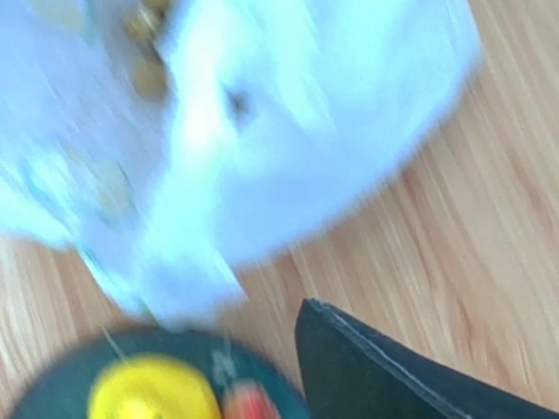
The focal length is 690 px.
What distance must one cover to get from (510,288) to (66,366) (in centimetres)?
29.6

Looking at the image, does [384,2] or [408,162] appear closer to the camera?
[384,2]

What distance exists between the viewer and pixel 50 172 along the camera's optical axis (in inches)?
12.92

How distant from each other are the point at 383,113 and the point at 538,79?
188 mm

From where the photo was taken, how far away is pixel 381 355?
0.372ft

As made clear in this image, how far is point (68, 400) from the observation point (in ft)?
1.32

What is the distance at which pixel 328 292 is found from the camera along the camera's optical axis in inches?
18.71

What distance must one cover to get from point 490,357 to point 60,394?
28.0 centimetres

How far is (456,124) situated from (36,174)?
1.001ft

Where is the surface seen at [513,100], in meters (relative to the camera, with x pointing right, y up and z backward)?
(0.154, 0.074, -0.527)

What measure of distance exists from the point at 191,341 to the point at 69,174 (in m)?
0.15

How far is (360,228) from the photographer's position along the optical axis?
48.8 cm

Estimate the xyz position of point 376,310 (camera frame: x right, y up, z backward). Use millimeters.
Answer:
(61, -67, -480)

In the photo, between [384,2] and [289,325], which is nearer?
[384,2]

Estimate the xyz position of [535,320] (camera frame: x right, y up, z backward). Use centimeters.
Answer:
(16.3, -7.4, -50.3)

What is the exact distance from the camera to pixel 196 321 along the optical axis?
450 mm

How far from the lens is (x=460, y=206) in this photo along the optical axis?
1.659 ft

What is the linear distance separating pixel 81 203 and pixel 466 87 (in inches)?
12.16

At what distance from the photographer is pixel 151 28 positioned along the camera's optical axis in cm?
44.7

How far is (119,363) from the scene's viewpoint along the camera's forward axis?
0.41 meters
